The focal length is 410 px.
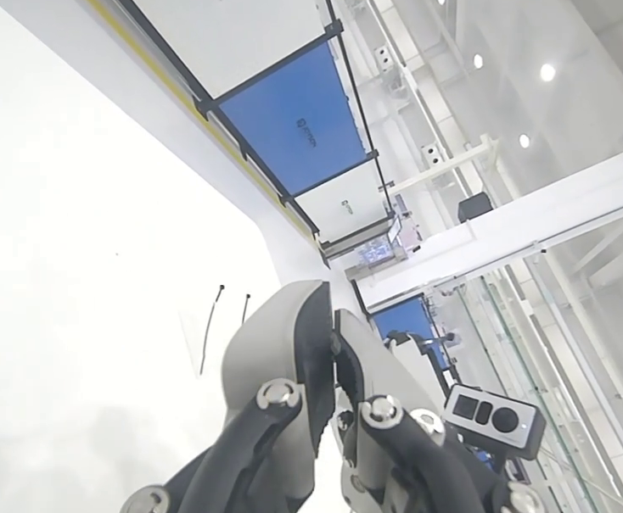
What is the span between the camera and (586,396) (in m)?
4.439

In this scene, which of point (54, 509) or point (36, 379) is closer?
point (54, 509)

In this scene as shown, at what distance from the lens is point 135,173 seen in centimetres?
44.2

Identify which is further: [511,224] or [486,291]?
[486,291]

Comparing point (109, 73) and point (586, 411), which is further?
point (586, 411)

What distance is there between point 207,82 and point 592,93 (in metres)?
3.231

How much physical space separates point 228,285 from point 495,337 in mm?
5433

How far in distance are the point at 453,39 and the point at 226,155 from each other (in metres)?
4.258

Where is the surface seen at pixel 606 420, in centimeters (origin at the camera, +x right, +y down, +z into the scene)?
(359.9, 198.1, 424.9)

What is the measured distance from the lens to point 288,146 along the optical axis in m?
2.839

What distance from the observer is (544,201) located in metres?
3.075

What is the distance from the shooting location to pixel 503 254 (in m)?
3.232

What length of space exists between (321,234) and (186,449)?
3.849 meters

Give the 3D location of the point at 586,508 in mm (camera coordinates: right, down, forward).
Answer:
(3482, 3163, 4256)

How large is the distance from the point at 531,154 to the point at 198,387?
16.367ft

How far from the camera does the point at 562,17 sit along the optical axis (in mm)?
3474

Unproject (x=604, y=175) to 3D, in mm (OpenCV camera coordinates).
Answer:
(2191, -604, 2844)

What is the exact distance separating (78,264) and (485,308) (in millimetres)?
5643

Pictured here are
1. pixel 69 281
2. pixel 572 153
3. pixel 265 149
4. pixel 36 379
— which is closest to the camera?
pixel 36 379

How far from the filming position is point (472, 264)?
133.78 inches

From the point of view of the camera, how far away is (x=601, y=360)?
13.415ft

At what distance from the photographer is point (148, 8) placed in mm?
1822

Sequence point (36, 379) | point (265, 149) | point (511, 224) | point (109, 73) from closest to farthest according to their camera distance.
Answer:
1. point (36, 379)
2. point (109, 73)
3. point (265, 149)
4. point (511, 224)
